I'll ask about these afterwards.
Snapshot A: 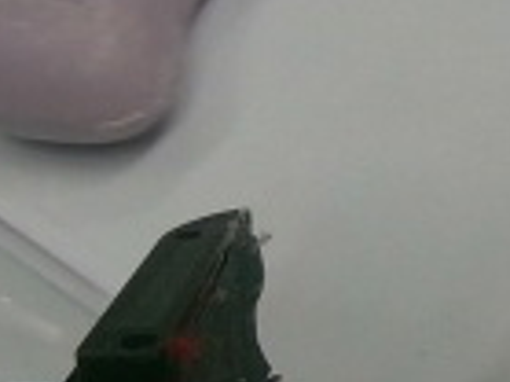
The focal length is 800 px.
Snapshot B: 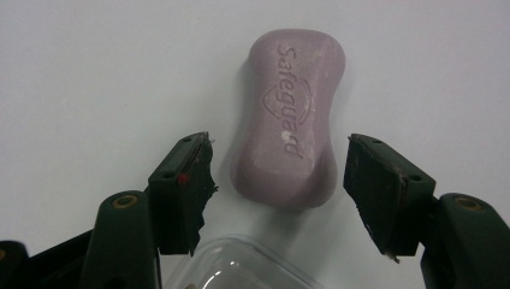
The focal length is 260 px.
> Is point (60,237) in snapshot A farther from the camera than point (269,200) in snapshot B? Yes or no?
yes
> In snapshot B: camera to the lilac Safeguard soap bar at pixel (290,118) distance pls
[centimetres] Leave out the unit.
12
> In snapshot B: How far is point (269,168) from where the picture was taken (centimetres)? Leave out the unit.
11
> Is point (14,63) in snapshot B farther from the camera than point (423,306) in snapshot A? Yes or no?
yes
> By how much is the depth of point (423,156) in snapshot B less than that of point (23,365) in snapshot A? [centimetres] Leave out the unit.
3
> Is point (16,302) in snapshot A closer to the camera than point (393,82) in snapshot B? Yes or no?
no
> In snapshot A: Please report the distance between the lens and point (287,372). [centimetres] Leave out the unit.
15
